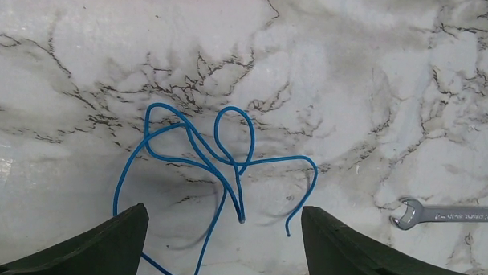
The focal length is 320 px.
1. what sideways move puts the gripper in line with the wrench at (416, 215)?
Right 14.0 centimetres.
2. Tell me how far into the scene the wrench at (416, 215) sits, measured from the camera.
23.5 centimetres.
